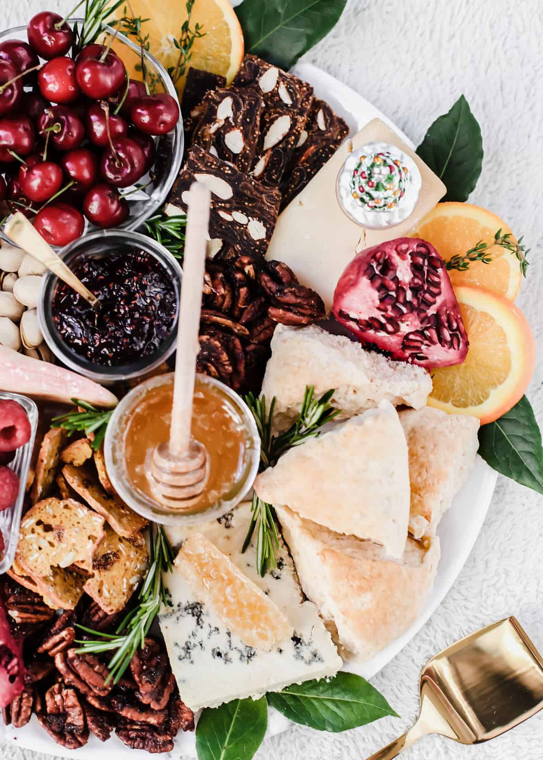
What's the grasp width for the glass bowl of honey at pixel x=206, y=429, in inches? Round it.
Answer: Best guess: 3 in.
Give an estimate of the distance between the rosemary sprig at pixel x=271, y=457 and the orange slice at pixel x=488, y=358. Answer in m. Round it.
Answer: They're about 0.14 m apart.
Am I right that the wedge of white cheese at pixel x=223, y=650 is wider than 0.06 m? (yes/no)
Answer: Yes
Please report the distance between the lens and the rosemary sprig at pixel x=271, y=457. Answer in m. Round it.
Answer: It's about 0.56 m away.
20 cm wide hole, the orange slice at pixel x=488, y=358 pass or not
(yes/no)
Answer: Yes
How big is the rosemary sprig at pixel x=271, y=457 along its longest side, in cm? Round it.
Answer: 10 cm or so.
